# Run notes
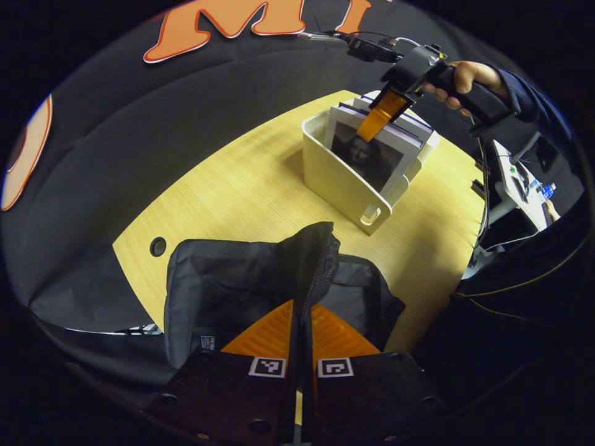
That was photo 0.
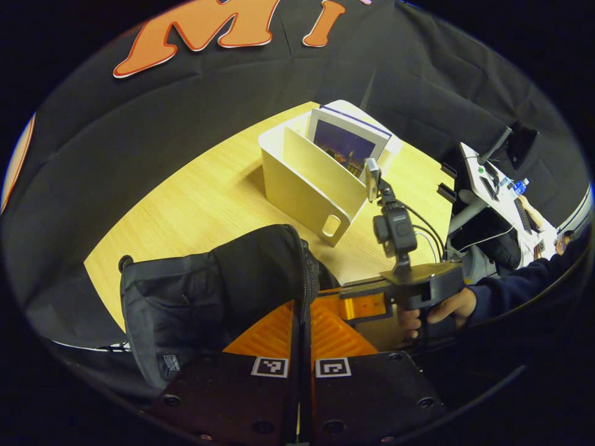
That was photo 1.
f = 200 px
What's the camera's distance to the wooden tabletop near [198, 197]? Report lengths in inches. 18in
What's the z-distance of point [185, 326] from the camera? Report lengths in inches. 10in
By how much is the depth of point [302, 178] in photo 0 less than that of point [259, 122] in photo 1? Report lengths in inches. 6in
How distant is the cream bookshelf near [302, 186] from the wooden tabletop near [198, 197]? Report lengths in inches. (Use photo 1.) 11in
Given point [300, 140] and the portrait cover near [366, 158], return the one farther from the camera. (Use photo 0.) Point [300, 140]
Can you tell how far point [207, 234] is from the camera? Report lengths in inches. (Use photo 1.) 16in
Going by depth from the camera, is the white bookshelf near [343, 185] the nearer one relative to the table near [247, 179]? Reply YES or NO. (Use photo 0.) YES
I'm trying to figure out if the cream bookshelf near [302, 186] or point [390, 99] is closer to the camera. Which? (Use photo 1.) The cream bookshelf near [302, 186]
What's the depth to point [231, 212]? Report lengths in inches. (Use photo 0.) 17in
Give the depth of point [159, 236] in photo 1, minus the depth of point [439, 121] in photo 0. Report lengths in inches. -16in
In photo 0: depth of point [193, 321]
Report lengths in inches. 10in
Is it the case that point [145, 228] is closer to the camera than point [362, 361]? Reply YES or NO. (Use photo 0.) NO
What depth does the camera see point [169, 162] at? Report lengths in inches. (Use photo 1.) 17in
